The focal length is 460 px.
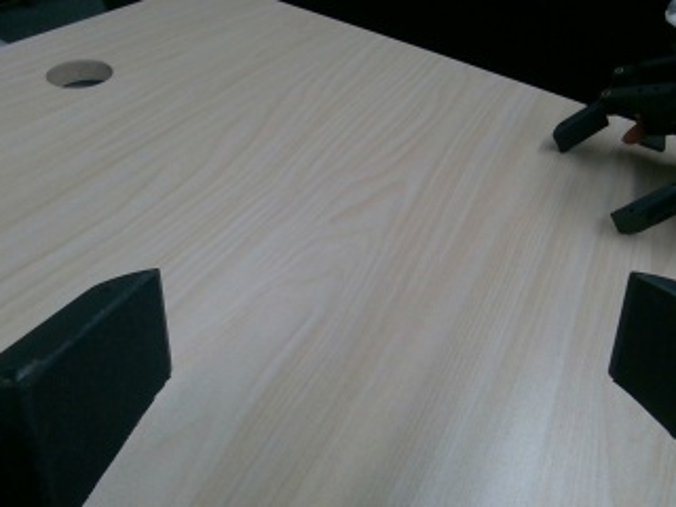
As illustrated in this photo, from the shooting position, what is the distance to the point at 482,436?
20.1 cm

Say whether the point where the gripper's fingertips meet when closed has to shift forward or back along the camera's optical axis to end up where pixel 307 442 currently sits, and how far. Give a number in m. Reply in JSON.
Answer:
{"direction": "forward", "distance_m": 0.080}

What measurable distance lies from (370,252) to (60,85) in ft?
1.008

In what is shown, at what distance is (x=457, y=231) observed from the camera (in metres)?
0.290

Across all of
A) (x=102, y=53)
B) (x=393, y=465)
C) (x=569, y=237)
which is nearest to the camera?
(x=393, y=465)

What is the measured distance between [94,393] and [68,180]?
0.269m

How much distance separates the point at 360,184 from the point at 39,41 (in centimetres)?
33.2

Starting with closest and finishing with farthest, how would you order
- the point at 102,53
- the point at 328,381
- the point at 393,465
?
the point at 393,465 → the point at 328,381 → the point at 102,53

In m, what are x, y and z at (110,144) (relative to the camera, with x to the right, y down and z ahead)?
(-0.157, -0.075, 0.320)

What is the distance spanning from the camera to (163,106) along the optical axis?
35.7 centimetres

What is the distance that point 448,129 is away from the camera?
0.372 m

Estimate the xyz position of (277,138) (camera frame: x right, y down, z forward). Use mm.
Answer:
(-44, -85, 341)

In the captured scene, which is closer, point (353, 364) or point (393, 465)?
point (393, 465)

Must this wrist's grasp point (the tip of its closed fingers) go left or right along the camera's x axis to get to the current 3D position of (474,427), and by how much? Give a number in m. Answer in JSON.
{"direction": "right", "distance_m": 0.049}

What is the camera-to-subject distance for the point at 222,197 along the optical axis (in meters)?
0.292

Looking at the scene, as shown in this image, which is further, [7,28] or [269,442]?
[7,28]

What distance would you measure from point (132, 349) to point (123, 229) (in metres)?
0.212

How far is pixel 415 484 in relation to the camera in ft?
0.607

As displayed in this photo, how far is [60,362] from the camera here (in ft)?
0.197

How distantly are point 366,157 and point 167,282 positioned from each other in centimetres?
16.6

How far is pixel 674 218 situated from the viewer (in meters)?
0.318

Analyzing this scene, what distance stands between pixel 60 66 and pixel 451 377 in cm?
39.7

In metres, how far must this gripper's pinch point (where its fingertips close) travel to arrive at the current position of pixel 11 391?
0.078

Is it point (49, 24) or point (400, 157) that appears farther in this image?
point (49, 24)

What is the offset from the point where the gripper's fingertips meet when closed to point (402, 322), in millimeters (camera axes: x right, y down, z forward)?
(21, 28, 126)

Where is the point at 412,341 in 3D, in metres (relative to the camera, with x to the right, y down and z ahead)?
(0.038, 0.044, 0.231)

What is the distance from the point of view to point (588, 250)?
290 millimetres
